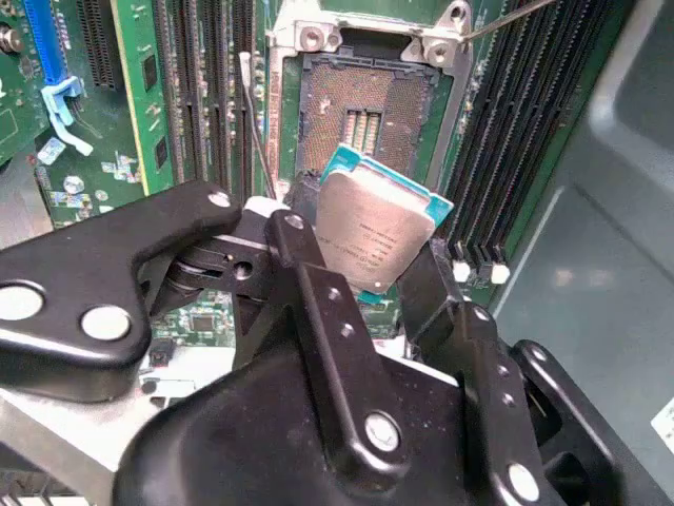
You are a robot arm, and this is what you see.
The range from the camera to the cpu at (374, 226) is 0.14 meters.
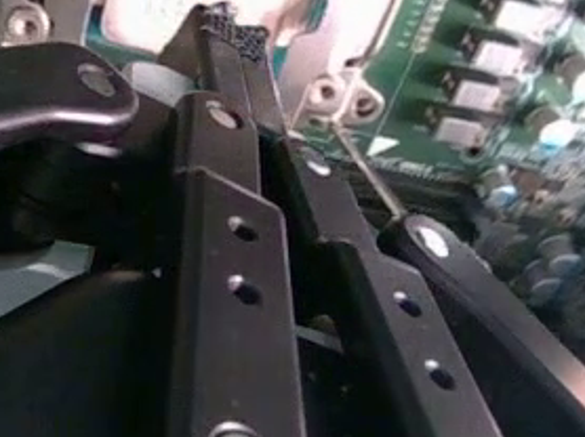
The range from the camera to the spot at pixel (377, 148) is 0.21 meters.
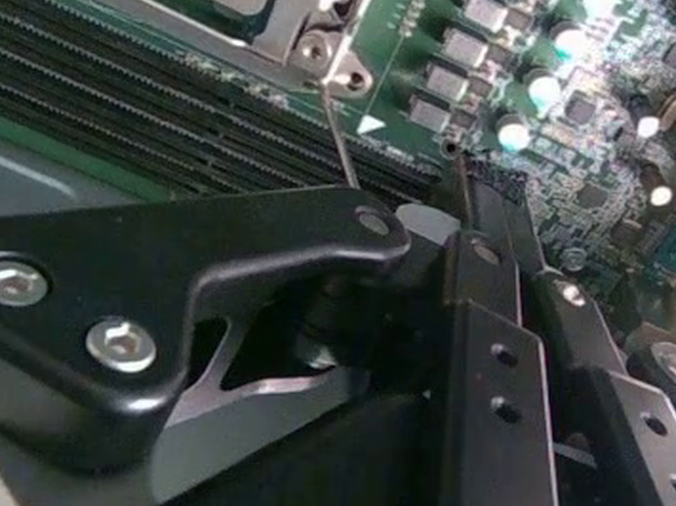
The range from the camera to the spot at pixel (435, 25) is 0.19 meters.
